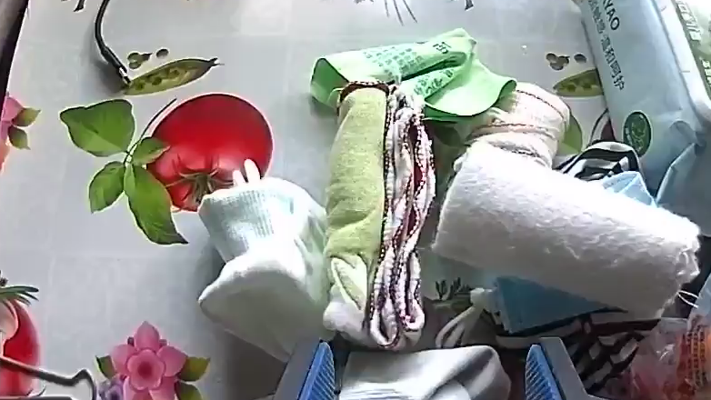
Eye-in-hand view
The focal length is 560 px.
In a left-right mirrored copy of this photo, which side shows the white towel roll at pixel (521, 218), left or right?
left
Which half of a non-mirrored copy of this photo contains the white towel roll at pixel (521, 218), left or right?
right
